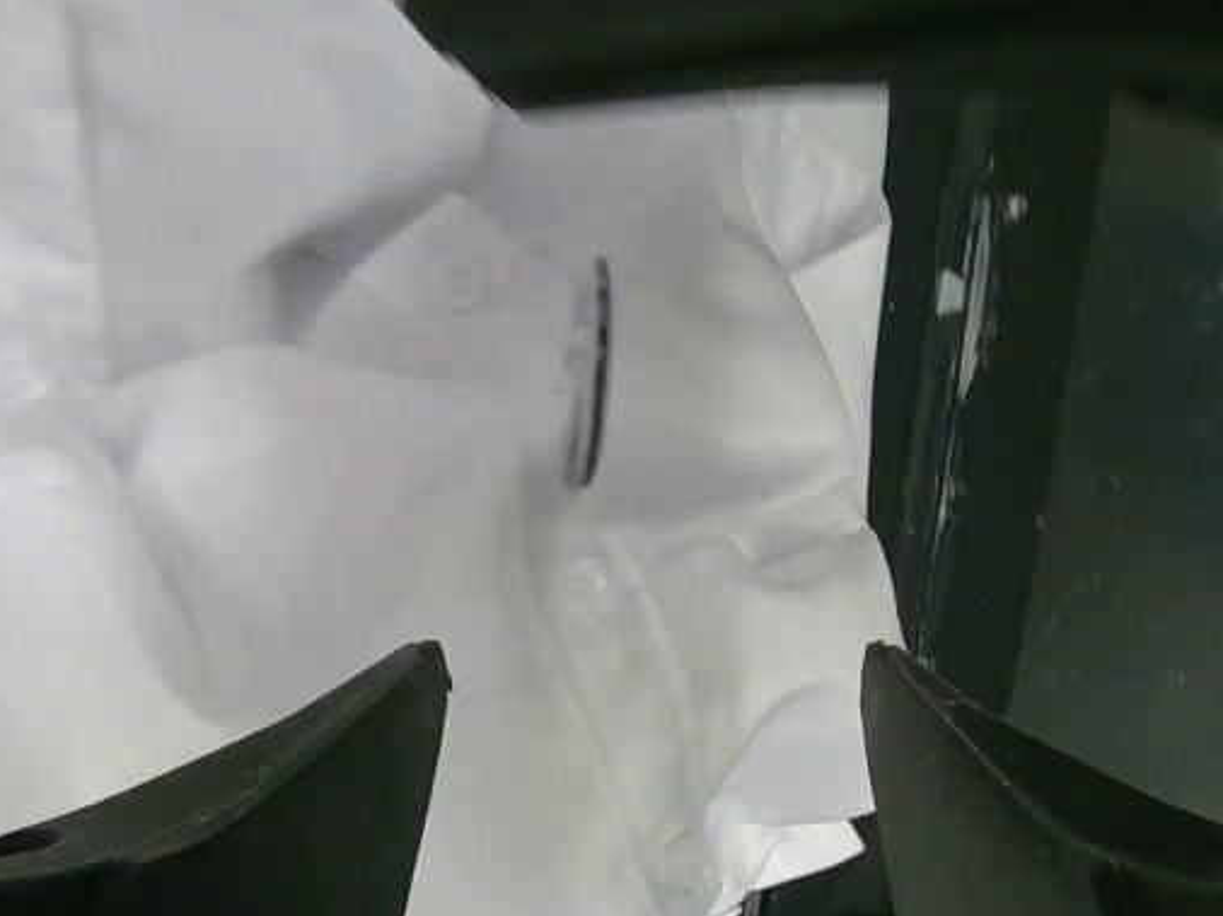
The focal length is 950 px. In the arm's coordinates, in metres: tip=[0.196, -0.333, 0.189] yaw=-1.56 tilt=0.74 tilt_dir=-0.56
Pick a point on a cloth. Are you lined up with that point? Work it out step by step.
Cloth: at (252, 274)
Spot straight below the gripper: (427, 476)
Error right in the image ≈ -0.046 m
Error up in the image ≈ 0.062 m
Image right, in the arm's axes = (cos(yaw), sin(yaw)) = (cos(-1.56), sin(-1.56)) = (0.011, -1.000)
Image up, in the arm's axes = (-sin(yaw), cos(yaw)) = (1.000, 0.011)
Move = error right × image right + error up × image up = -0.046 × (0.011, -1.000) + 0.062 × (1.000, 0.011) = (0.061, 0.047) m
Target = tip + move = (0.196, -0.333) + (0.061, 0.047) = (0.257, -0.286) m
Length of the move = √(0.061² + 0.047²) = 0.077 m
Lined up (within 0.02 m)? 0.077 ≥ 0.02, so no
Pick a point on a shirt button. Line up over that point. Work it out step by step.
Shirt button: at (460, 279)
Spot straight below the gripper: (427, 476)
Error right in the image ≈ -0.001 m
Error up in the image ≈ 0.060 m
Image right, in the arm's axes = (cos(yaw), sin(yaw)) = (cos(-1.56), sin(-1.56)) = (0.011, -1.000)
Image up, in the arm's axes = (-sin(yaw), cos(yaw)) = (1.000, 0.011)
Move = error right × image right + error up × image up = -0.001 × (0.011, -1.000) + 0.060 × (1.000, 0.011) = (0.060, 0.002) m
Target = tip + move = (0.196, -0.333) + (0.060, 0.002) = (0.256, -0.331) m
Length of the move = √(0.060² + 0.002²) = 0.060 m
Lined up before the move (within 0.02 m)? 0.060 ≥ 0.02, so no
